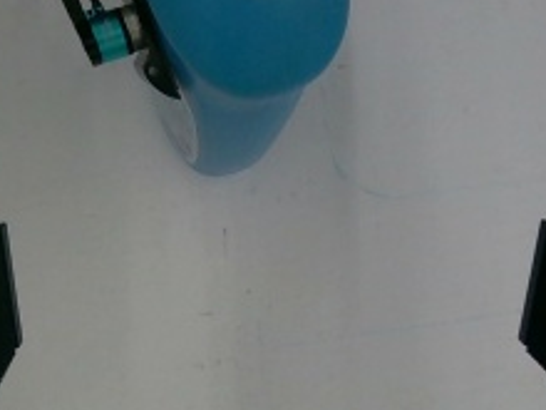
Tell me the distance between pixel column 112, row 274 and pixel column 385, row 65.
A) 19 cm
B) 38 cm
A) 19 cm

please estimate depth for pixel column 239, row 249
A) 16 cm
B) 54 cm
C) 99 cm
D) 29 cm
D) 29 cm

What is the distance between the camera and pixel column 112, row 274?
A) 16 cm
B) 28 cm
B) 28 cm

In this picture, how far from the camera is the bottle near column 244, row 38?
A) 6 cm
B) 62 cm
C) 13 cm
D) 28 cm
C) 13 cm

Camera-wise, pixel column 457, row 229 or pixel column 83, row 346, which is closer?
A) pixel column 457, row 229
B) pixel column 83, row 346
B) pixel column 83, row 346

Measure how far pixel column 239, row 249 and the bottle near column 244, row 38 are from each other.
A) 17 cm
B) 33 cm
A) 17 cm

